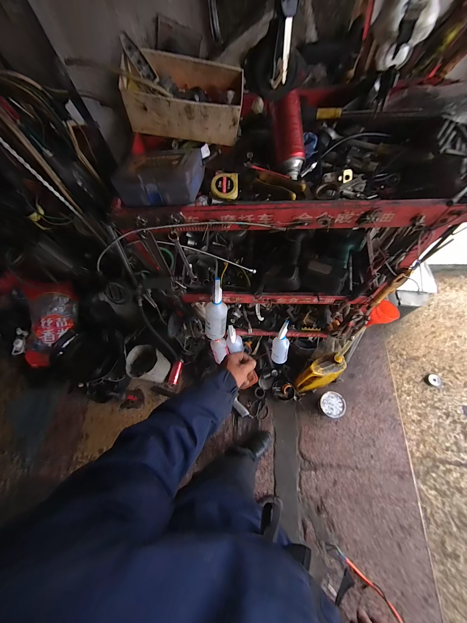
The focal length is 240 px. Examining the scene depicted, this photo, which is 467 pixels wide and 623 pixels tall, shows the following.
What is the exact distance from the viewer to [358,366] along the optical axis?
4.498 feet

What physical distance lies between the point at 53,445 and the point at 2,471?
0.385 m

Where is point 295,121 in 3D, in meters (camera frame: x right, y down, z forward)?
(0.123, -0.374, 0.471)

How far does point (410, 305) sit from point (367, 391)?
20.28 inches

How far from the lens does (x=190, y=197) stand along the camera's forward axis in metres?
0.478

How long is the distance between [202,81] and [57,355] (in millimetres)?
1463

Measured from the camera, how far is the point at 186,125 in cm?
53.4

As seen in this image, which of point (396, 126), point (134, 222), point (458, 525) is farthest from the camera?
point (458, 525)

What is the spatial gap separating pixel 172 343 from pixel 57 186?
88.3 cm

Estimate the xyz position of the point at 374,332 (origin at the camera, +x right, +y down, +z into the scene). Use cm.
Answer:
(84.5, 12.5, 143.0)

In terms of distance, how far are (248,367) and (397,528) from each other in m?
1.267

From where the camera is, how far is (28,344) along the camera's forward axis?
1.425m

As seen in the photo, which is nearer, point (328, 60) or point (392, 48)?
point (392, 48)

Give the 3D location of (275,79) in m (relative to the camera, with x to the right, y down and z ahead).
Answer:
(0.063, -0.343, 0.354)

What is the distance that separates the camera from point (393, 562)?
3.469ft

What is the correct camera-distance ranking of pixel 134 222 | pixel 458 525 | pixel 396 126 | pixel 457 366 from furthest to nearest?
pixel 457 366 > pixel 458 525 > pixel 396 126 > pixel 134 222

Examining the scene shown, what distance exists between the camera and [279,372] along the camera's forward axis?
134.2 cm

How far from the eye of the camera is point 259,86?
1.202 ft

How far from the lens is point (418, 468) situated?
1167mm

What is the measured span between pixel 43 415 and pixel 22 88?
1.615 meters

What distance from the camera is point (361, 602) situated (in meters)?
1.001

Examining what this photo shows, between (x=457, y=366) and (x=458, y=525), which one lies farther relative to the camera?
(x=457, y=366)

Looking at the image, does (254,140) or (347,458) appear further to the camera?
(347,458)
